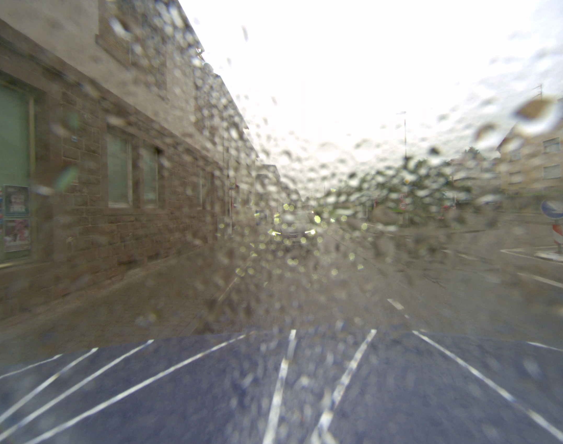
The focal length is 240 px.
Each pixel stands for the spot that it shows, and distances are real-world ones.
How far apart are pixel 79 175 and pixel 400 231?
612 inches

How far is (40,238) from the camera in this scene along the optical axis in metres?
3.52

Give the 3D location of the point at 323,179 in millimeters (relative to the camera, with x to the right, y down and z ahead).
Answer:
(9673, -9664, 52938)

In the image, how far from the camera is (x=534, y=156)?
2430 cm

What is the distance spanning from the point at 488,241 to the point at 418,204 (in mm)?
9750

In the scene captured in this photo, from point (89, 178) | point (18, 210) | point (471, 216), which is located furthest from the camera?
point (471, 216)

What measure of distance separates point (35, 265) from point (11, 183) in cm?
115

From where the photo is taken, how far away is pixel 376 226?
18.7 m

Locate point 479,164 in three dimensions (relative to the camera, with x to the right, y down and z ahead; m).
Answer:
(33.61, -9.79, 38.14)

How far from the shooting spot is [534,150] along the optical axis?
24320 mm

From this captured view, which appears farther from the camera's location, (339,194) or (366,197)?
(339,194)

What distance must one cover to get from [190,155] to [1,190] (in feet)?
17.4

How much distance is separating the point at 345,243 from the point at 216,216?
596 centimetres

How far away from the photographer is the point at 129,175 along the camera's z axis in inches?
215

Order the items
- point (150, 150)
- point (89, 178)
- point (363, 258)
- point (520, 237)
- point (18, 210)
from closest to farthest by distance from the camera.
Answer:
1. point (18, 210)
2. point (89, 178)
3. point (150, 150)
4. point (363, 258)
5. point (520, 237)

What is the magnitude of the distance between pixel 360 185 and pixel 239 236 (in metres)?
23.7

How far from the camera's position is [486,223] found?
13262 mm

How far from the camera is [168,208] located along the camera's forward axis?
6853 mm

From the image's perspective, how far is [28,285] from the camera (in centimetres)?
334

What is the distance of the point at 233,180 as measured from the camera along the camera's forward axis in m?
14.0

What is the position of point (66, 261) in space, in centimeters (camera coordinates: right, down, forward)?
(-327, 60, 386)

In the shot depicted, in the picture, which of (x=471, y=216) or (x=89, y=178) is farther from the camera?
(x=471, y=216)

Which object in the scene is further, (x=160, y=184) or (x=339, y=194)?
(x=339, y=194)
